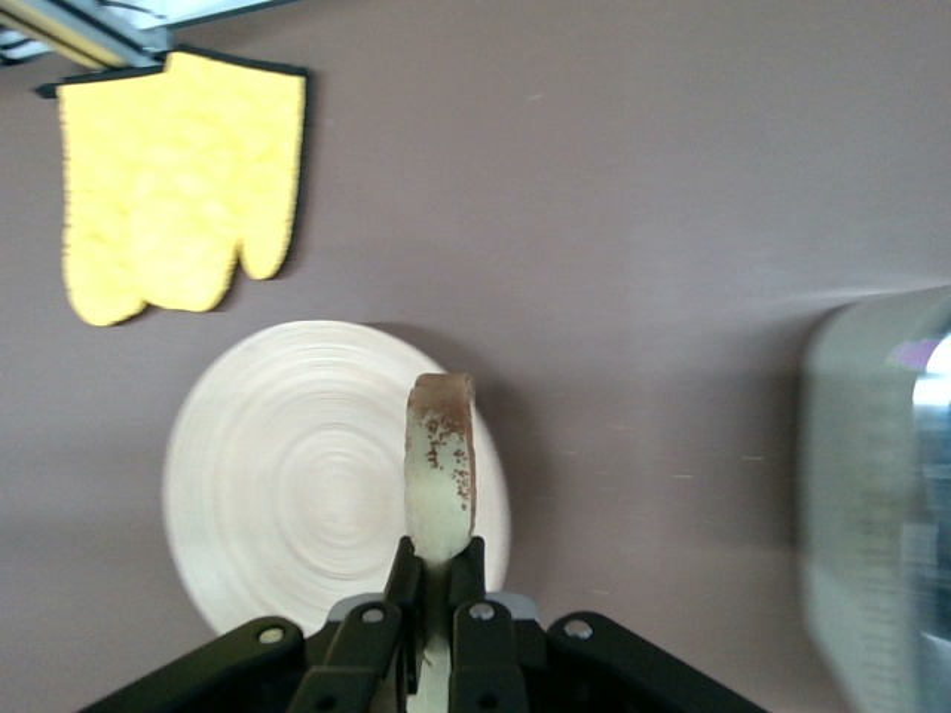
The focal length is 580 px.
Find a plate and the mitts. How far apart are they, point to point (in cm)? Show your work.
Plate: pixel (284, 476), depth ≈ 48.9 cm
Mitts: pixel (179, 178), depth ≈ 50.0 cm
Offset in the image plane ≈ 27.5 cm
Depth offset = 50.0 - 48.9 = 1.1 cm
Distance = √(offset in the image plane² + depth offset²) = √(27.5² + 1.1²) = 27.5 cm
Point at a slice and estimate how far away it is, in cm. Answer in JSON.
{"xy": [442, 468], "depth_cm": 14.8}
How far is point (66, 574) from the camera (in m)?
0.583
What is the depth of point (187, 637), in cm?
54.5
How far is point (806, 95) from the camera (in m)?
0.390
